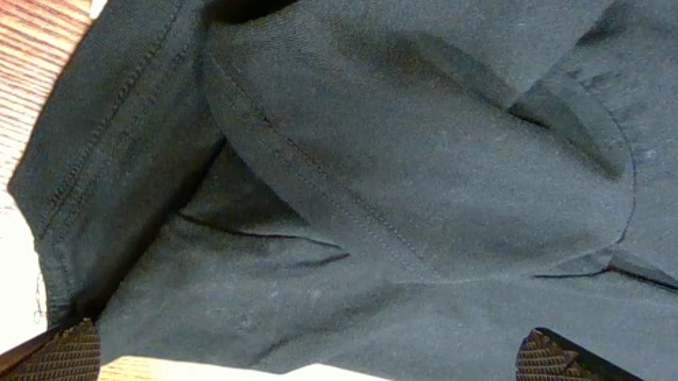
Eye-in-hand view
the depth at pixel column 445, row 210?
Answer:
It's 0.189 m away.
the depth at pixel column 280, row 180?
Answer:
It's 0.169 m away.
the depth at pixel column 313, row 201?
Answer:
It's 0.175 m away.
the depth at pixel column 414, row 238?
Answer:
It's 0.191 m away.
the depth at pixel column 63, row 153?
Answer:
It's 0.152 m away.
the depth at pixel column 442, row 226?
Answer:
It's 0.193 m away.
